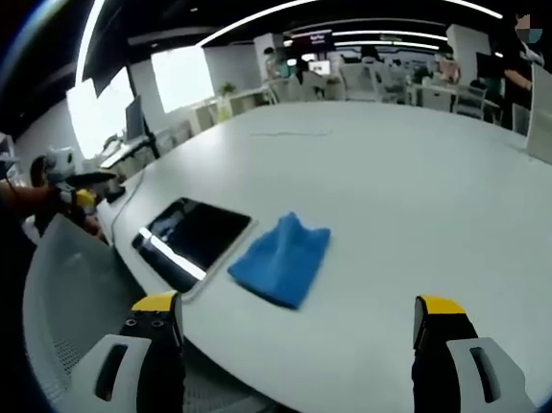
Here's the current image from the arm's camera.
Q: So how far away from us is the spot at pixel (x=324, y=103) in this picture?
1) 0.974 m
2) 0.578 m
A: 1
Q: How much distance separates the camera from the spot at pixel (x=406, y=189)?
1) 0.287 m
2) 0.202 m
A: 1
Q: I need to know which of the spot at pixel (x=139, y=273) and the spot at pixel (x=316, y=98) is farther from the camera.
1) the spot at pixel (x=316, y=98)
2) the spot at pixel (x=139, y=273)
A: 1
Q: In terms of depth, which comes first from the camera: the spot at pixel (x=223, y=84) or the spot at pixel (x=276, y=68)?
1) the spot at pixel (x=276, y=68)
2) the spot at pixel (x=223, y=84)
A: 1
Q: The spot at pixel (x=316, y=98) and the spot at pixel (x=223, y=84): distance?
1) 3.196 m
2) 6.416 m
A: 1
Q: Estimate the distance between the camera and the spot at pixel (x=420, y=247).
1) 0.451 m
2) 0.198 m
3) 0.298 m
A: 2
